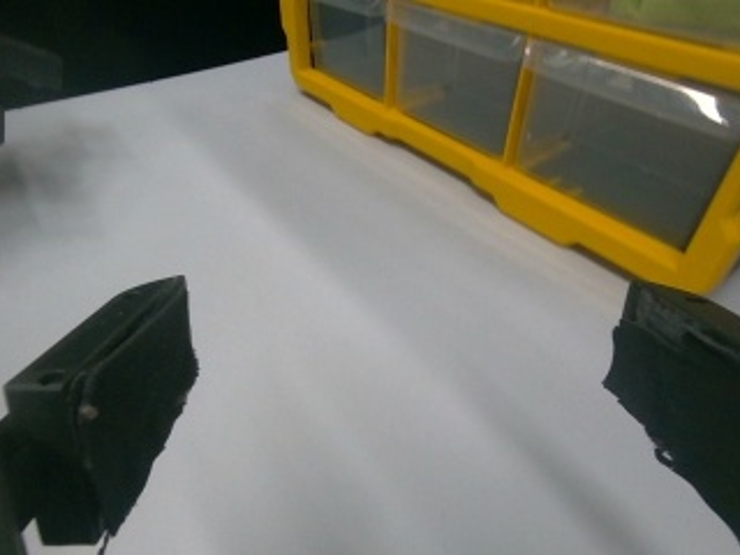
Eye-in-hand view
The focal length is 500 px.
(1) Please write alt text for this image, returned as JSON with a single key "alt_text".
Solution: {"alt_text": "Open dark gripper fingers above an empty white surface, with a yellow-framed storage organizer at the upper right."}
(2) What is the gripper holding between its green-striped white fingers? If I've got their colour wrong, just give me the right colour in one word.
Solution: Black
(3) How much farther away does point (112, 197) sit than point (227, 422) in cm?
Solution: 13.2 centimeters
(4) How much more depth does point (204, 343) have than point (650, 526) in cm?
Solution: 6.3 centimeters
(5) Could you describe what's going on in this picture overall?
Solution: Two dark gripper fingers with rough, worn edges reach in from the left and right over a mostly bare white surface. Behind them, at the upper right, is part of a yellow-framed organizer with clear-fronted compartments. The far background at the upper left is dark.
